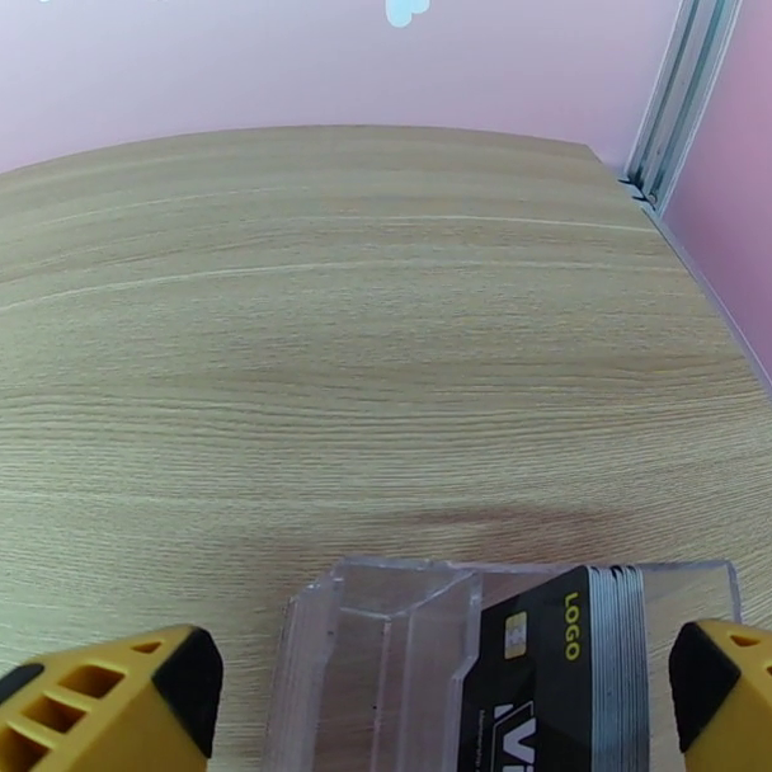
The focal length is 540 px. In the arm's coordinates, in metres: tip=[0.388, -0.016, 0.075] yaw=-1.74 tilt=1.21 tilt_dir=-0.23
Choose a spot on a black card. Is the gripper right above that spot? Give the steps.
Black card: at (525, 711)
Where the gripper would land: (412, 712)
Gap right in the picture ~ 0.020 m
Gap up in the picture ~ -0.007 m
Picture right, in the arm's axes = (cos(yaw), sin(yaw)) = (cos(-1.74), sin(-1.74)) = (-0.168, -0.986)
Picture up, in the arm's axes = (-sin(yaw), cos(yaw)) = (0.986, -0.168)
Move = gap right * picture right + gap up * picture up = 0.020 * (-0.168, -0.986) + (-0.007) * (0.986, -0.168) = (-0.010, -0.019) m
New position = tip + move = (0.388, -0.016) + (-0.010, -0.019) = (0.378, -0.035) m
Distance to move = sqrt((-0.010)**2 + (-0.019)**2) = 0.021 m
Lined up (within 0.02 m)? 0.021 >= 0.02, so no
